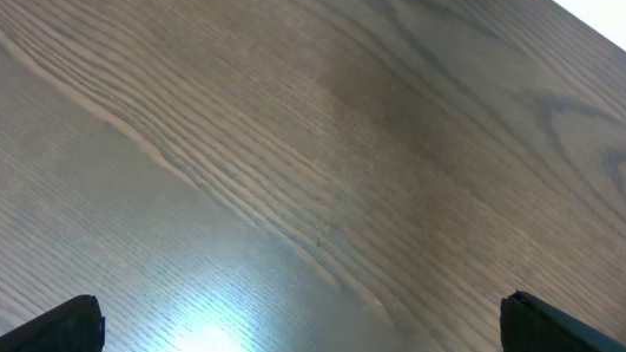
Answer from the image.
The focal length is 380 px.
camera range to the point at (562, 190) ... 36.2 cm
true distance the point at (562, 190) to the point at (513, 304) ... 33.9 cm
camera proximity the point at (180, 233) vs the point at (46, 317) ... the point at (46, 317)
